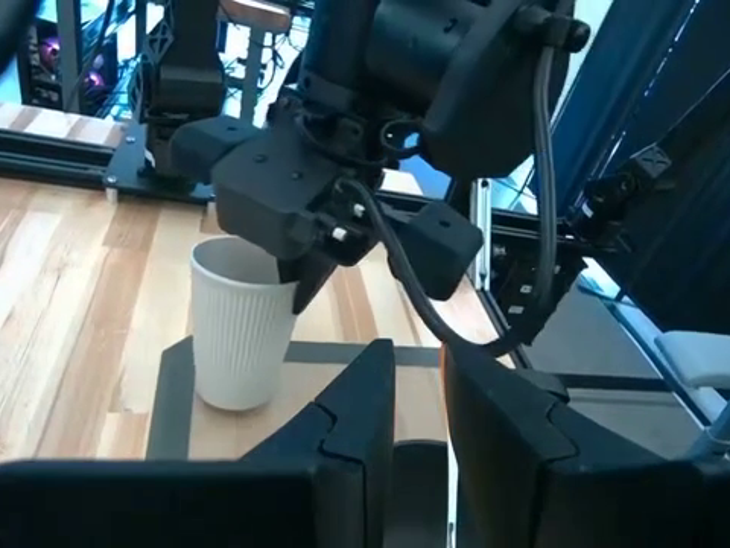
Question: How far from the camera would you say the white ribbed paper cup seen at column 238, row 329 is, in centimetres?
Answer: 32.3 centimetres

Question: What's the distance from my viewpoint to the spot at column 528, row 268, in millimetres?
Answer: 739 millimetres

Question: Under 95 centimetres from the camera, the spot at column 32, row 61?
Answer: nope

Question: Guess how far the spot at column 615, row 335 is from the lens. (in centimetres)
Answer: 217.4 centimetres

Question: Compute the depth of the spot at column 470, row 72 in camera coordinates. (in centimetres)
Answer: 18.1 centimetres

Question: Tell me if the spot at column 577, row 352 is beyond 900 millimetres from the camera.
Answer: yep

